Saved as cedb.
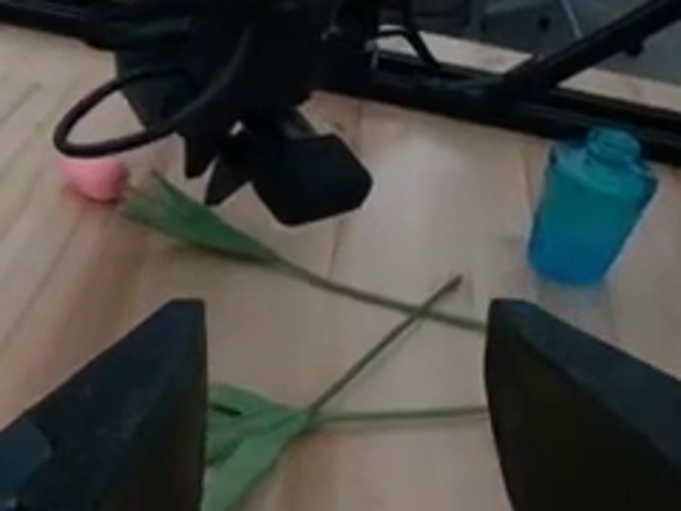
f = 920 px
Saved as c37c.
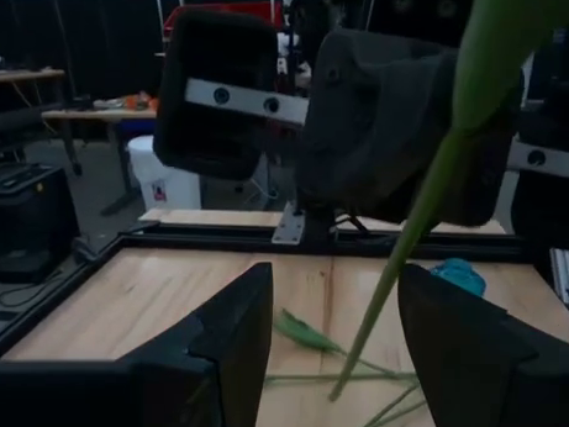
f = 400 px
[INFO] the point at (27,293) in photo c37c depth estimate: 214.9 centimetres
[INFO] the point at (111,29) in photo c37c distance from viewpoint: 414.6 centimetres
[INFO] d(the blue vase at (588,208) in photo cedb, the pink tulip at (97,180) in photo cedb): 31.5 centimetres
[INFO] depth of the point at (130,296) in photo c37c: 60.5 centimetres
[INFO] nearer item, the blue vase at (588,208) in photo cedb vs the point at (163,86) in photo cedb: The point at (163,86) in photo cedb
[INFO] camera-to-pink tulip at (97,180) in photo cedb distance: 59.1 centimetres
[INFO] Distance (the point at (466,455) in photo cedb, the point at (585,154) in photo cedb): 22.1 centimetres
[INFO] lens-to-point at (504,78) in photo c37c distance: 6.3 centimetres
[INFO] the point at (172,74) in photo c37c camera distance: 15.7 centimetres
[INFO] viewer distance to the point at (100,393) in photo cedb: 7.8 centimetres
